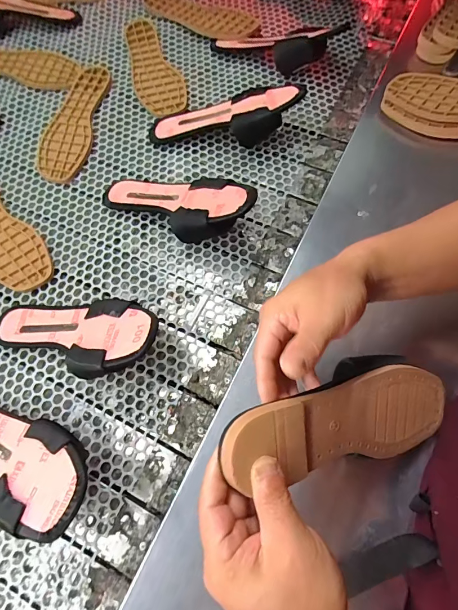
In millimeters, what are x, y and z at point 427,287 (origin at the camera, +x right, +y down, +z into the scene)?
(181, -15, 310)

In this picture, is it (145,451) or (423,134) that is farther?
(423,134)

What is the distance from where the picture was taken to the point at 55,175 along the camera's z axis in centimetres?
57.4

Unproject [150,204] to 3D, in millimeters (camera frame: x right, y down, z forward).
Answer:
(-112, -144, 506)

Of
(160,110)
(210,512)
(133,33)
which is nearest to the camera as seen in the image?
(210,512)

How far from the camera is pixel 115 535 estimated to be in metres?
0.364

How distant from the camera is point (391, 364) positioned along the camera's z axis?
0.310 m

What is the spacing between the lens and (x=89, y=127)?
1.991 ft

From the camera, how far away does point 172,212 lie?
48.0 centimetres

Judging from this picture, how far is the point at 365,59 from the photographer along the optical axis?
640 mm

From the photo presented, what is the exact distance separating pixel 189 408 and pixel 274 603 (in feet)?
0.807

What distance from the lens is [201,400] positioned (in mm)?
419

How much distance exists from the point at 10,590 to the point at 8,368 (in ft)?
0.809

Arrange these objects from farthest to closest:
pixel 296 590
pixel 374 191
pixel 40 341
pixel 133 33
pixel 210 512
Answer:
pixel 133 33
pixel 374 191
pixel 40 341
pixel 210 512
pixel 296 590

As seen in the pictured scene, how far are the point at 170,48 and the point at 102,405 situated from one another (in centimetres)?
68.2

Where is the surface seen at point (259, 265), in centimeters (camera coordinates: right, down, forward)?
(4.4, -5.5, 48.9)

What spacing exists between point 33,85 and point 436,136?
70.4cm

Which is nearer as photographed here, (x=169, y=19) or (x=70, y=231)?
(x=70, y=231)

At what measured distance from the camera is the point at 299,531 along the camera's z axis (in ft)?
0.665

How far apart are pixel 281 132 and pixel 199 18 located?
0.336 metres

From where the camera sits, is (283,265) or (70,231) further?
(70,231)

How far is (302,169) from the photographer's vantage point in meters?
0.551

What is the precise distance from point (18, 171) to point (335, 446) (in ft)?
2.076
